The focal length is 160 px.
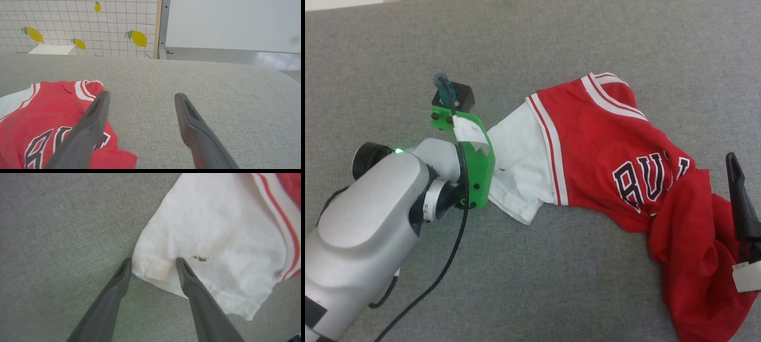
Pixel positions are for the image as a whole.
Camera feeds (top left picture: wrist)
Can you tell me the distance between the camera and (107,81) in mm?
313

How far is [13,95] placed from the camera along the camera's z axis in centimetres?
26.0

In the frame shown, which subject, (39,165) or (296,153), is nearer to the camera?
(39,165)

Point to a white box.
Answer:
[52, 49]

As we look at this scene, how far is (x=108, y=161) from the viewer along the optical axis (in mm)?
145

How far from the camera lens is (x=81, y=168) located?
64 millimetres

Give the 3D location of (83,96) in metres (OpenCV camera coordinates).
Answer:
(-0.103, 0.019, 0.247)

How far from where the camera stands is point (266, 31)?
1.042 m

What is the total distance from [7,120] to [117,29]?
0.739m

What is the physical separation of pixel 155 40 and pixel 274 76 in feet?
1.944

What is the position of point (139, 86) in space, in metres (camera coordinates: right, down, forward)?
(-0.021, 0.005, 0.307)

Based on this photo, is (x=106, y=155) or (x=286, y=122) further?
(x=286, y=122)

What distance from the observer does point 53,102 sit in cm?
23.1

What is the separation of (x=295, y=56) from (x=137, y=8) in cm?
111.9

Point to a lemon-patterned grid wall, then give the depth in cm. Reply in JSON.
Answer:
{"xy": [55, 6], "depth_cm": 76.6}

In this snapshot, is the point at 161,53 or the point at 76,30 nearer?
the point at 76,30

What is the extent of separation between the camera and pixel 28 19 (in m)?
0.804

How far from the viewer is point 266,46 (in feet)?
3.617

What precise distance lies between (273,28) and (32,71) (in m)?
1.253
